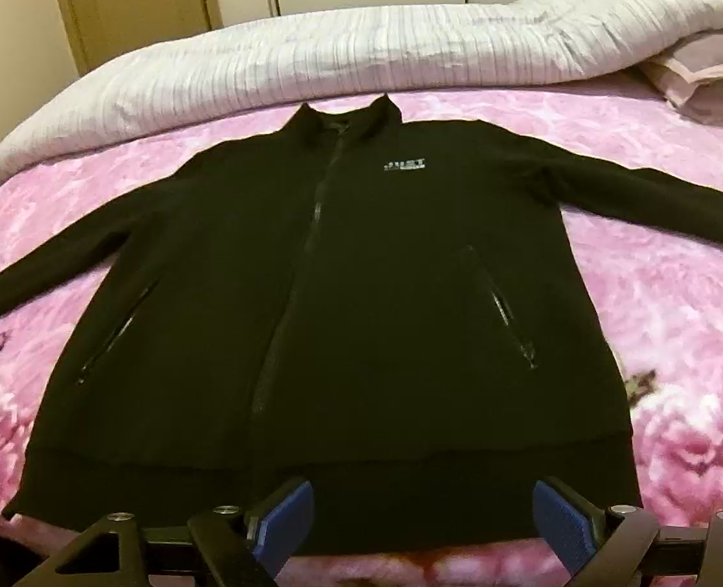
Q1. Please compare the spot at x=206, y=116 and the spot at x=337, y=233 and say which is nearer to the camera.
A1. spot at x=337, y=233

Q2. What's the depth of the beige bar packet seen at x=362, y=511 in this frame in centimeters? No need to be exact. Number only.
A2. No beige bar packet in this image

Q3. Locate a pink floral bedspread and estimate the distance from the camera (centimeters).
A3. x=712, y=336, 35 cm

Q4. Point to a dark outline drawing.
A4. No dark outline drawing in this image

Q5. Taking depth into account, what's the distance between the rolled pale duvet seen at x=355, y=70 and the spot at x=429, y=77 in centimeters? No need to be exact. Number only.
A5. 14

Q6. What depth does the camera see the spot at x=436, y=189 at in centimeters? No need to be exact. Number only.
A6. 57

